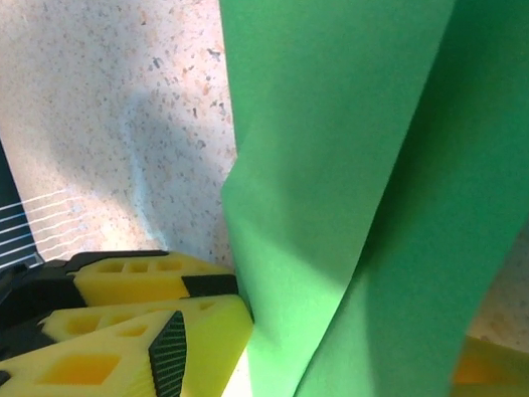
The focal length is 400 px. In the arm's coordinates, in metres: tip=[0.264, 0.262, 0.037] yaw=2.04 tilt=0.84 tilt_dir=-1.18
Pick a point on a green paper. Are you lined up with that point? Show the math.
Green paper: pixel (500, 112)
Going straight down, the gripper lands at: (323, 294)
Gap right in the image ≈ 0.031 m
Gap up in the image ≈ 0.053 m
Image right, in the arm's axes = (cos(yaw), sin(yaw)) = (cos(2.04), sin(2.04)) = (-0.452, 0.892)
Image up, in the arm's axes = (-sin(yaw), cos(yaw)) = (-0.892, -0.452)
Move = gap right × image right + gap up × image up = 0.031 × (-0.452, 0.892) + 0.053 × (-0.892, -0.452) = (-0.061, 0.004) m
Target = tip + move = (0.264, 0.262) + (-0.061, 0.004) = (0.203, 0.266) m
Distance to move = √((-0.061)² + 0.004²) = 0.061 m
Lined up (within 0.02 m)? 0.061 ≥ 0.02, so no
